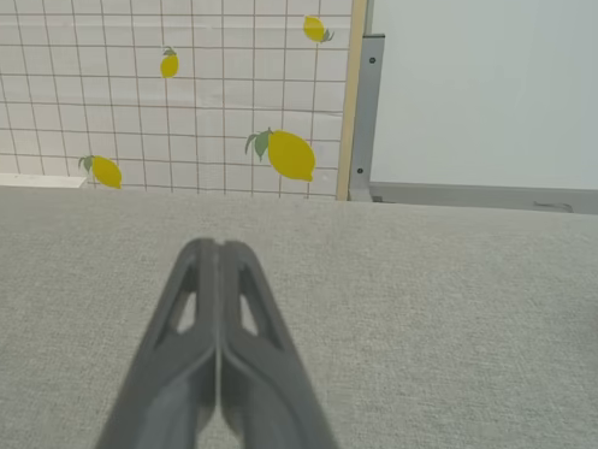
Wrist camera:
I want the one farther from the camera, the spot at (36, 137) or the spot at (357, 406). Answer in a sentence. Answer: Of the spot at (36, 137) and the spot at (357, 406), the camera is farther from the spot at (36, 137).
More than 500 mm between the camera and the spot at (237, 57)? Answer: Yes
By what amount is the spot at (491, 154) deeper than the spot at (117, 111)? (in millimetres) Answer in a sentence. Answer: Taking the spot at (117, 111) as the reference, the spot at (491, 154) is farther away by 186 mm.
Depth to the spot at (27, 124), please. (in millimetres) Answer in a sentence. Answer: From the lens, the spot at (27, 124) is about 1001 mm away.
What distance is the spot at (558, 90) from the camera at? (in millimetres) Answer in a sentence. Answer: Looking through the camera, the spot at (558, 90) is about 1112 mm away.
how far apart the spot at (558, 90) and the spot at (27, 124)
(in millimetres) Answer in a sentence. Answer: The distance from the spot at (558, 90) to the spot at (27, 124) is 941 mm.
